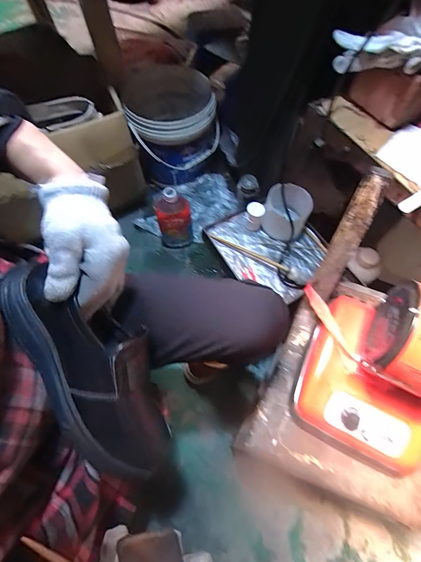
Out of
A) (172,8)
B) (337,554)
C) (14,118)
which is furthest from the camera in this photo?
(172,8)

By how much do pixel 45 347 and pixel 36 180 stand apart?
0.167 metres

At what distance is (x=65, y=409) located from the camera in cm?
30.5

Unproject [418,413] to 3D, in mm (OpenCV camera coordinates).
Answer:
(292, 184, 411)

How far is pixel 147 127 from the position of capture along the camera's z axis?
0.803 metres

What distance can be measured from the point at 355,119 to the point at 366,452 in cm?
53.0

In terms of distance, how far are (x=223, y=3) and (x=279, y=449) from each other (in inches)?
82.32

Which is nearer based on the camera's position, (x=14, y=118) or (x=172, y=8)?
(x=14, y=118)

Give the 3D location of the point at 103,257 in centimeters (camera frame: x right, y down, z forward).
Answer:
(-10.3, -2.4, 29.6)

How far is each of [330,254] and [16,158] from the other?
41.8 centimetres

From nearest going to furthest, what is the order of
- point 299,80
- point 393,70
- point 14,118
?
point 14,118 < point 393,70 < point 299,80

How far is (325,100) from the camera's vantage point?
0.491 m

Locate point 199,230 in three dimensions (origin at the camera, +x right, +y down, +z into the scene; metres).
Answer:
(-0.033, -0.162, 0.944)

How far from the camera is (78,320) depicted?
30.0cm

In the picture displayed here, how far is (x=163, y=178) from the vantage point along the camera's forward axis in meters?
0.972

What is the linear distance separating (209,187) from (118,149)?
0.998ft

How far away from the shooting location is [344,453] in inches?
17.66

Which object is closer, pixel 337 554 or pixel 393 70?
pixel 393 70

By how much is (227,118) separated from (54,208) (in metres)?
1.125

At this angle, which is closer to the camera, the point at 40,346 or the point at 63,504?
the point at 40,346

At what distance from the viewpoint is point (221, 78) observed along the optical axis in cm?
116.5

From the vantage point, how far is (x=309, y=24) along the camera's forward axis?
635mm

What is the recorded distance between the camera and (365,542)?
2.167 feet
